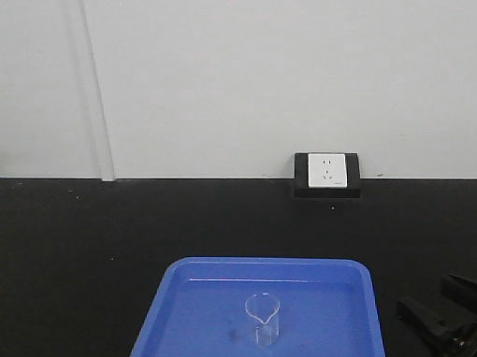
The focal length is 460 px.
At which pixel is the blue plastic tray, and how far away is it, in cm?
(202, 307), 72.5 cm
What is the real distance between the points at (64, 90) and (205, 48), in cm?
33.1
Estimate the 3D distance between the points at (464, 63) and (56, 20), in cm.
85.3
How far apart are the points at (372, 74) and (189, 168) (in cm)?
47.0
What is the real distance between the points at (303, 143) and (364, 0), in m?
0.334
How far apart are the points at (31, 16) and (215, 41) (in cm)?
37.3
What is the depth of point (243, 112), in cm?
102.8
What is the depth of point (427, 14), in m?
0.944
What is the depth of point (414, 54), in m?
0.973
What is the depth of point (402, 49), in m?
0.966
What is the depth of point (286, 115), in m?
1.029
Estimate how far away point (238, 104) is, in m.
1.018
